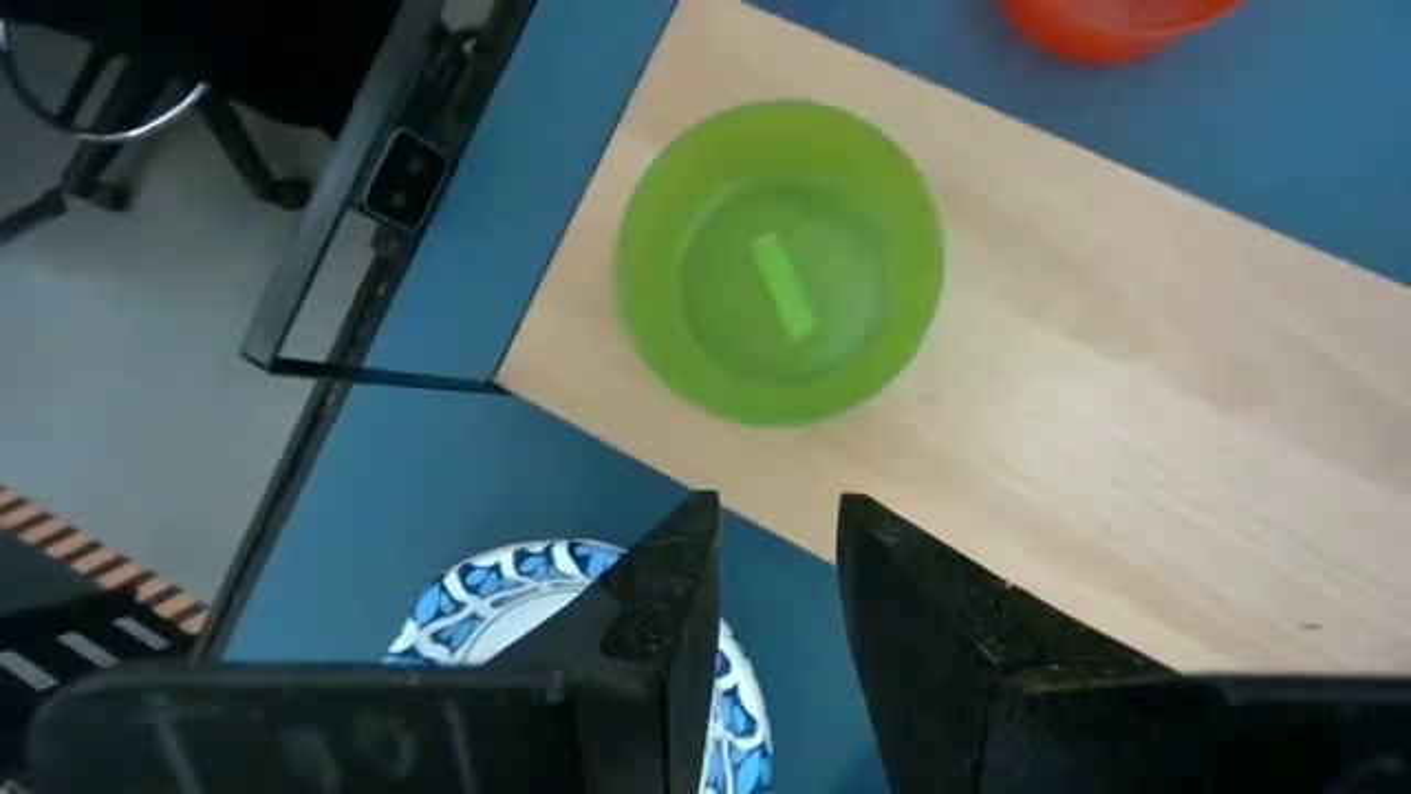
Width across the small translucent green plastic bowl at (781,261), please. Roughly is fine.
~12 cm
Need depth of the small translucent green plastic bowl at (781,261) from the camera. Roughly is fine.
~30 cm
